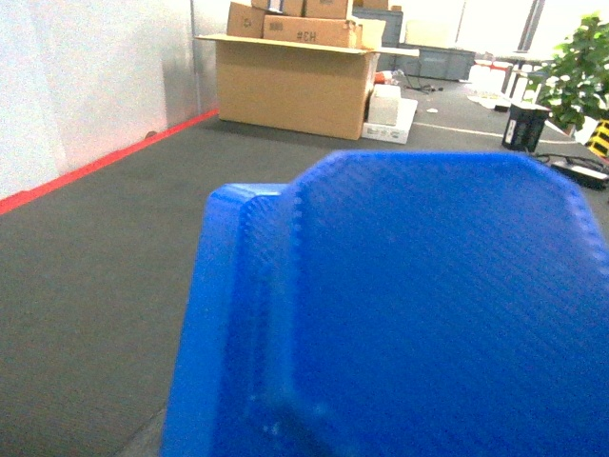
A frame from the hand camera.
Where along the depth axis is the point at <356, 224>, counting from the camera? Answer in m.
Answer:
The depth is 0.060 m.
What's the depth to the point at <365, 147>? Answer in m.
Answer:
1.062 m from the camera.
depth of the point at <517, 239>
Answer in m.
Answer:
0.061 m.
Looking at this photo, is the point at <84, 387> or the point at <85, 329> farther from where the picture was taken?
Answer:
The point at <85, 329>.
Guess how far the point at <372, 135> is from the lens. Answer in m.
Answer:
About 1.194 m.
What is the Euclidean distance between the point at <365, 147> and the point at <85, 329>? Answer in m.
Answer:
Just about 0.826 m.
i need the depth for the point at <362, 278>
Answer in m.
Answer:
Approximately 0.057 m.
How far would I have to move to get from the point at <356, 224> to the point at <517, 239> in a straight line? Answer in m.
Answer:
Straight line: 0.026 m.
